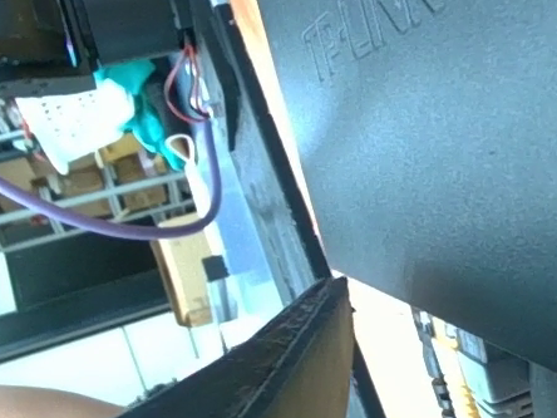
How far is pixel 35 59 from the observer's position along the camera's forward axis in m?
0.486

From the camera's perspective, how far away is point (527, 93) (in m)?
0.079

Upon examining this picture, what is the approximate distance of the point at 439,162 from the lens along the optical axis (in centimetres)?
10.8

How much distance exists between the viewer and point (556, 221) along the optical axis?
8.0 centimetres

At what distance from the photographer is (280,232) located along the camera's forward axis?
0.466 metres

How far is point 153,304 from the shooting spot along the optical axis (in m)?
4.624

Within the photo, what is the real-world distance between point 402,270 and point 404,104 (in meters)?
0.034

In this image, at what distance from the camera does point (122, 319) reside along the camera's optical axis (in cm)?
459.8

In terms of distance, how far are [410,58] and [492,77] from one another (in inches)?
0.96

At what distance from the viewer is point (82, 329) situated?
459.3cm

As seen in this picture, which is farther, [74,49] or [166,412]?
[74,49]

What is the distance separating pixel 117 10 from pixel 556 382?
45.4 centimetres

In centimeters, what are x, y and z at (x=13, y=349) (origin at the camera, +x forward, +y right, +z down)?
(454.8, -132.6, 72.5)

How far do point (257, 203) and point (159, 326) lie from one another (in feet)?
13.952

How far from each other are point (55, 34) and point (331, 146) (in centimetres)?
37.2

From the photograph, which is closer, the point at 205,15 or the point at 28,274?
the point at 205,15

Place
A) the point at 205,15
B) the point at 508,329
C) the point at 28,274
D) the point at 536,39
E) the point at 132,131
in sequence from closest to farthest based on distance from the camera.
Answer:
the point at 536,39 < the point at 508,329 < the point at 205,15 < the point at 132,131 < the point at 28,274

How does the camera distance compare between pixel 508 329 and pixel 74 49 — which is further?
pixel 74 49

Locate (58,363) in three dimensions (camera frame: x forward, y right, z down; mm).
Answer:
(4571, -1113, 808)

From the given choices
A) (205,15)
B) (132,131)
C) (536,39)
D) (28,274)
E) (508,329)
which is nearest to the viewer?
(536,39)

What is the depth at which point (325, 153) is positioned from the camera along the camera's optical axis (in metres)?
0.169

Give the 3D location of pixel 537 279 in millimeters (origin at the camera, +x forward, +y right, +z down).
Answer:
(88, 29, 8)
